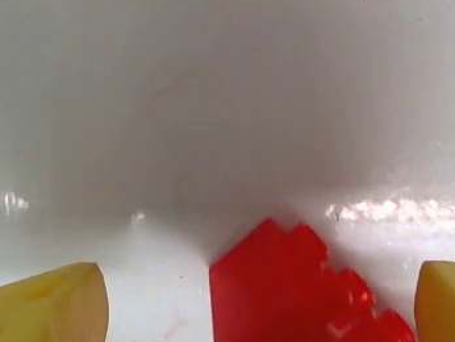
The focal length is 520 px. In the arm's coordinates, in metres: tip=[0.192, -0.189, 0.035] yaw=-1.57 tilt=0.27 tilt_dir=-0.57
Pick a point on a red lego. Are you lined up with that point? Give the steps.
Red lego: pixel (301, 340)
Going straight down, the gripper lands at: (248, 243)
Gap right in the picture ≈ 0.009 m
Gap up in the picture ≈ -0.013 m
Picture right, in the arm's axes = (cos(yaw), sin(yaw)) = (cos(-1.57), sin(-1.57)) = (0.001, -1.000)
Picture up, in the arm's axes = (-sin(yaw), cos(yaw)) = (1.000, 0.001)
Move = gap right × picture right + gap up × picture up = 0.009 × (0.001, -1.000) + (-0.013) × (1.000, 0.001) = (-0.013, -0.009) m
Goal = tip + move = (0.192, -0.189) + (-0.013, -0.009) = (0.179, -0.198) m
Distance to move = √((-0.013)² + (-0.009)²) = 0.016 m
Lined up (within 0.02 m)? 0.016 < 0.02, so yes
